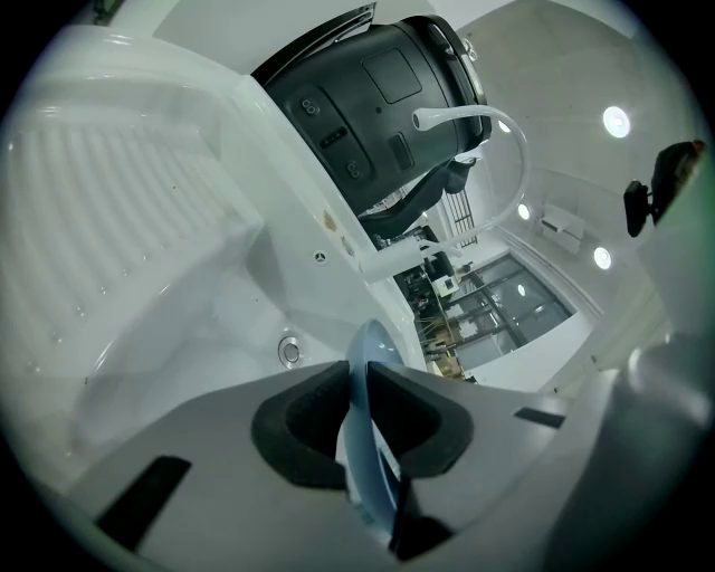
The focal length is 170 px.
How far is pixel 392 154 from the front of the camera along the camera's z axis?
446 millimetres

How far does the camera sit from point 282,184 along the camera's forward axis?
19.7cm

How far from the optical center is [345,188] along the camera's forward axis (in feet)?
1.695

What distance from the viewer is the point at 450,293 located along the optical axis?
10.104 feet

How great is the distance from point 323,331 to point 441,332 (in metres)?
4.683

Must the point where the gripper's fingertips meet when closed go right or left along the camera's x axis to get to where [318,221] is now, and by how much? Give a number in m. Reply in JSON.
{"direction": "left", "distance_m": 0.065}

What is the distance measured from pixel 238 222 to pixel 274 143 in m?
0.142

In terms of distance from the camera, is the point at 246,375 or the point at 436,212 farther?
the point at 436,212

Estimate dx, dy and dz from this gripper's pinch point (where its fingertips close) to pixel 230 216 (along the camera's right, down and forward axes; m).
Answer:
(-0.149, -0.128, 0.044)

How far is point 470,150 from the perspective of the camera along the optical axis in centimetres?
45.3

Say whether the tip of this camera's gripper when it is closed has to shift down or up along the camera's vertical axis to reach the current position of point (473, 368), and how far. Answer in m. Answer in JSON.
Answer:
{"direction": "down", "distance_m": 2.163}

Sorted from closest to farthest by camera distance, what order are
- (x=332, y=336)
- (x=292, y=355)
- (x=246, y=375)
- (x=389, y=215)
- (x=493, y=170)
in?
1. (x=246, y=375)
2. (x=292, y=355)
3. (x=332, y=336)
4. (x=389, y=215)
5. (x=493, y=170)

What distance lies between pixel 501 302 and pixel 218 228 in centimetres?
631.9

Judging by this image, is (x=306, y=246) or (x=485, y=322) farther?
(x=485, y=322)

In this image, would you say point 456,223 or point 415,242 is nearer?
point 415,242

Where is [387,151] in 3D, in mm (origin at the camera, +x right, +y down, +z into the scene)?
(91, -407, 436)

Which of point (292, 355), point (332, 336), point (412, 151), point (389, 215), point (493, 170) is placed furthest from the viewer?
point (493, 170)

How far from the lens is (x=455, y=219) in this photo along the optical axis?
17.550 ft

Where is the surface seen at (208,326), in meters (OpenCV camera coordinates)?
(-0.192, 0.056, 0.171)

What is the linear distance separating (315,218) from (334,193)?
0.097m

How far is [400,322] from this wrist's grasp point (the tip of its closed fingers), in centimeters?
31.4

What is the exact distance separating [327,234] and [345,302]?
0.444ft

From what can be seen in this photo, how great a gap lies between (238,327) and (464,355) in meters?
5.237

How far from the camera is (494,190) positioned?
4.455m

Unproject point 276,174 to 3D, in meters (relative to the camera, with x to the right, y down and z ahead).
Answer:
(-0.108, -0.144, 0.188)

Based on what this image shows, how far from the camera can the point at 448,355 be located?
3713mm

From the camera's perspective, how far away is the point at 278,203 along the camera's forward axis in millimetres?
209
